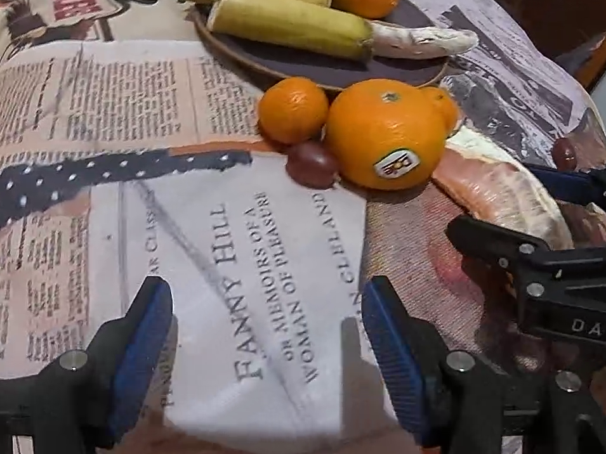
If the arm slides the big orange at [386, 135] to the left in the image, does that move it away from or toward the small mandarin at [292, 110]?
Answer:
toward
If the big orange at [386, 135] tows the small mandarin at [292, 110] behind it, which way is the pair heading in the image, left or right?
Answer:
right
